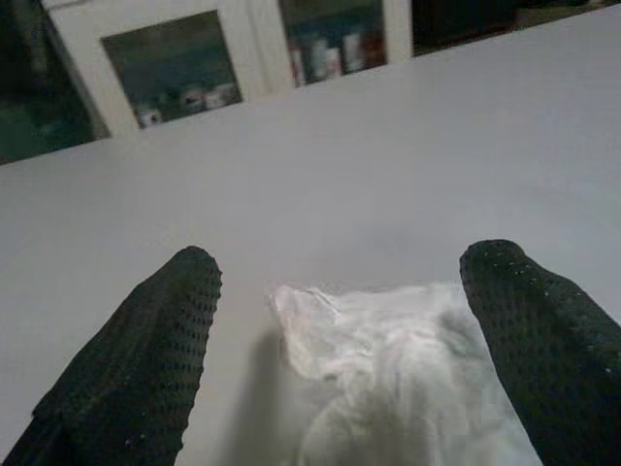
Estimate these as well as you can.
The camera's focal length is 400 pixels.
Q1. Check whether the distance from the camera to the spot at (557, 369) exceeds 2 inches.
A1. yes

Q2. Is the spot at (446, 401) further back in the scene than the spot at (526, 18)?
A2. no

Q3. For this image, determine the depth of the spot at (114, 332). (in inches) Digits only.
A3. 2.6

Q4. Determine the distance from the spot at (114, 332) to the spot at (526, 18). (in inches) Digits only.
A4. 46.9

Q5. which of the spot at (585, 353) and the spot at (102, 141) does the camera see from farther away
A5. spot at (102, 141)

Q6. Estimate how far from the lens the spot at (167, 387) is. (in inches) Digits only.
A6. 2.7

